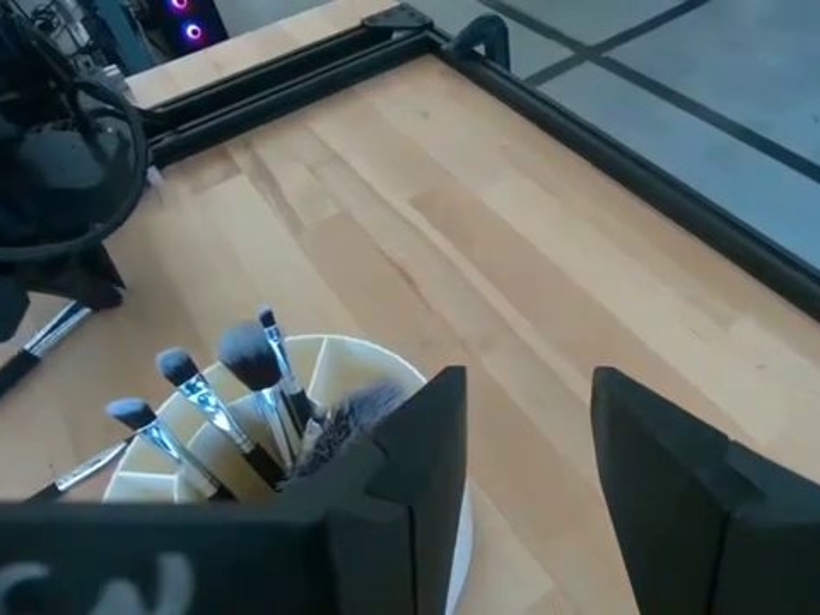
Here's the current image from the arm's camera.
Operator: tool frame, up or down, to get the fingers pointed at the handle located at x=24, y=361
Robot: Down.
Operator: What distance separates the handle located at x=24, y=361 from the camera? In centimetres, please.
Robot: Approx. 39 centimeters.
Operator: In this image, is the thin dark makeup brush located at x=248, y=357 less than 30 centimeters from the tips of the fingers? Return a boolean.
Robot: True
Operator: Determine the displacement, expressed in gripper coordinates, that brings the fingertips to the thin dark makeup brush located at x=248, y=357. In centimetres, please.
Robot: Left 10 centimeters, down 3 centimeters, forward 9 centimeters.
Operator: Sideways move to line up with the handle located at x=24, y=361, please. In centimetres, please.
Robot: Left 33 centimeters.
